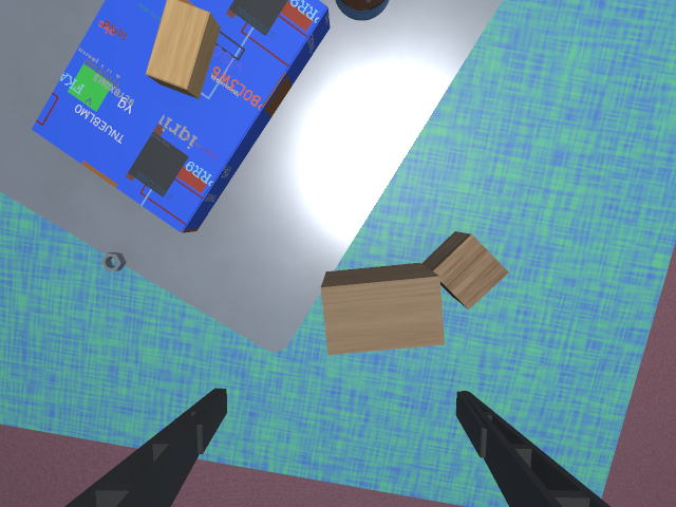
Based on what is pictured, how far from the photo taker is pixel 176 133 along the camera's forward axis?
0.935ft

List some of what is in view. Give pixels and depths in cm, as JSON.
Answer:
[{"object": "nut", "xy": [109, 264], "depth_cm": 32.6}, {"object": "book", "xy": [170, 126], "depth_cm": 28.4}, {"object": "block", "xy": [382, 308], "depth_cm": 25.8}]

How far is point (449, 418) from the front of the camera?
34.1cm

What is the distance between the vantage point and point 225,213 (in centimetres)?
32.3

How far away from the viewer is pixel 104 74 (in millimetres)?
281

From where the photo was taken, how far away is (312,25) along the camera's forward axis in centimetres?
27.3

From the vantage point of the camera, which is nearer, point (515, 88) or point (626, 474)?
point (515, 88)

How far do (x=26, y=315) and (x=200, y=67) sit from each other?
0.292 m

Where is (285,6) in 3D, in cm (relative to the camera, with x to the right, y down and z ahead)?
(-4.1, -19.2, 27.2)

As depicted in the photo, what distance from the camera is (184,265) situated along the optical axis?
32.9 centimetres

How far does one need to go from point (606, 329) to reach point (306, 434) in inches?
11.98

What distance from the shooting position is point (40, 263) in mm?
333

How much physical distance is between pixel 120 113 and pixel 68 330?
0.705 feet

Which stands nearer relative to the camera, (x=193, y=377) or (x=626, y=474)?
(x=193, y=377)

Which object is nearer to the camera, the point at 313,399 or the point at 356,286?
the point at 356,286

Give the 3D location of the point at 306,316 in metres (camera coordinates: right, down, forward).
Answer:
(-0.030, 0.060, 0.333)

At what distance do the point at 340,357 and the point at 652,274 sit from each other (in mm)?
298

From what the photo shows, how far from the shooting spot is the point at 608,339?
32.8 cm
